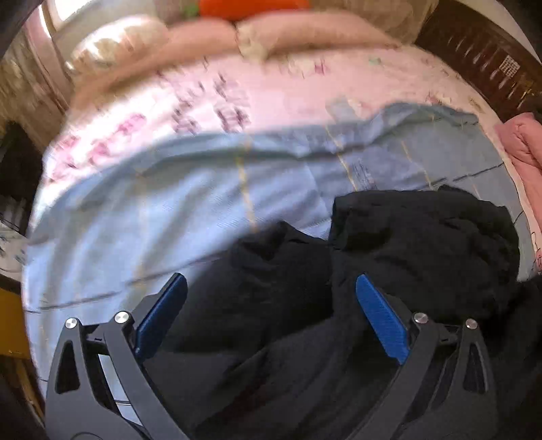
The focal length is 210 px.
So how far is the spot at (257, 156) from the pink printed bedspread seen at (236, 98)? No need to be exact. Reply in plain English.
Answer:
roughly 0.18 m
What depth does the camera see the spot at (257, 156) at? No need to be exact. Reply in plain English.
Answer:
0.30 m or so.
Find the distance between the spot at (150, 80) and the camera. No need to be exact. Reply in plain English.
Answer:
0.46 m.
depth of the pink printed bedspread seen at (236, 98)
No need to be exact. Reply in plain English.
Answer:
0.37 m or so.
camera to the spot at (120, 241) distance pls
No need to be exact. Reply in plain English.
Answer:
Its depth is about 0.23 m.
Give the 3D distance separating the spot at (152, 243) and the spot at (150, 80). No need to be exact. Reply in plain English.
Answer:
Close to 0.54 m.
I want to know how far the spot at (392, 306) is from the camera. No need to be exact. Reply in plain English.
Answer:
Close to 0.07 m.
how far away is the spot at (152, 243) from the camera in this shot
No need to be exact. Reply in plain English.
Answer:
That's 0.23 m.
